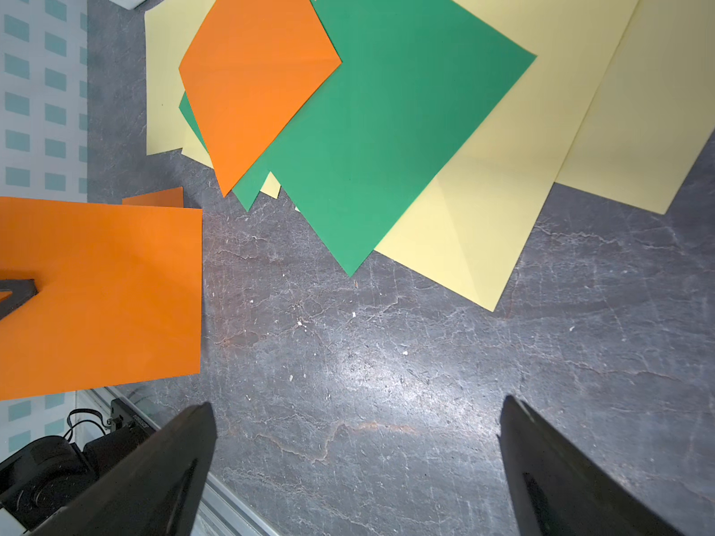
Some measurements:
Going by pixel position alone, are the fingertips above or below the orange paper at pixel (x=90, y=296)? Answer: Below
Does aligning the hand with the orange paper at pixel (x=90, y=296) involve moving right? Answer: No
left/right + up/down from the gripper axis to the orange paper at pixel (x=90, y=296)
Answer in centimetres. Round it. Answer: Left by 29 cm, then down by 10 cm
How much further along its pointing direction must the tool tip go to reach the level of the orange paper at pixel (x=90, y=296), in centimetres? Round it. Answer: ~22 cm
